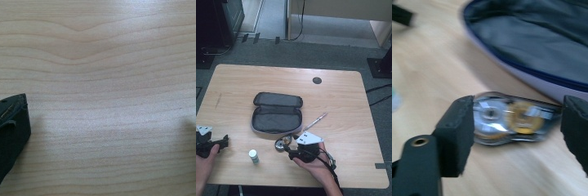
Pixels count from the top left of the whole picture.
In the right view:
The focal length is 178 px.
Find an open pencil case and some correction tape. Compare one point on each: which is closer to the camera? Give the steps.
Open pencil case: at (576, 49), depth ≈ 20.6 cm
Correction tape: at (514, 118), depth ≈ 14.9 cm
Comparison: 14.9 < 20.6
Answer: correction tape
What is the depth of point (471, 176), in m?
0.14
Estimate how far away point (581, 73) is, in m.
0.18
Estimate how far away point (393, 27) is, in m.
0.28
